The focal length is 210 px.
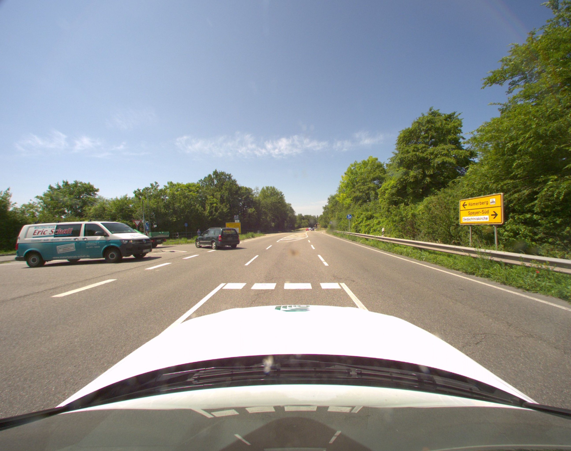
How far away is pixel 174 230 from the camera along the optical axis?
35845 mm

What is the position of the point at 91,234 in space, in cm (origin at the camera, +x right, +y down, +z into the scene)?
(-916, 49, 990)

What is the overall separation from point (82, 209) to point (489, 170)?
4735 centimetres

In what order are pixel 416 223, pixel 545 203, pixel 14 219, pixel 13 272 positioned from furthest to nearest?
pixel 14 219, pixel 416 223, pixel 13 272, pixel 545 203

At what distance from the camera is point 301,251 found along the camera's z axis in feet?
42.1

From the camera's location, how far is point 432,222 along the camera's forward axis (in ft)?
41.0

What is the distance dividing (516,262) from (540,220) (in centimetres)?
446

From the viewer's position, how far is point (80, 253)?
944 cm

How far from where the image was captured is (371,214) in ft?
80.4

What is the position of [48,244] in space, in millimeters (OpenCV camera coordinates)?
(-10642, 871, 9445)

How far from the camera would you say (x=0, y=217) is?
80.6ft

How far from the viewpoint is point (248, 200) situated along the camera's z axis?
2379 inches

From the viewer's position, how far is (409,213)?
48.7 feet

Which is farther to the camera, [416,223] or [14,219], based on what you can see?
[14,219]

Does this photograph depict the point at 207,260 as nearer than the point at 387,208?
Yes

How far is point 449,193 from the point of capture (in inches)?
494

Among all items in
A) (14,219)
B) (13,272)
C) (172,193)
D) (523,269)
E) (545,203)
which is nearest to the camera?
(523,269)

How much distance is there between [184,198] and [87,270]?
33.6 metres

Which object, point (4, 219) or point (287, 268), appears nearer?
point (287, 268)

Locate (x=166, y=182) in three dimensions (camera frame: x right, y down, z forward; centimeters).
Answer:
(-2504, -846, 4360)

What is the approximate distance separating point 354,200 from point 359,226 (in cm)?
1475

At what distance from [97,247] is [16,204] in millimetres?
32391

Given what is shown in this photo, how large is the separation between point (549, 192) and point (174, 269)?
12.6 metres
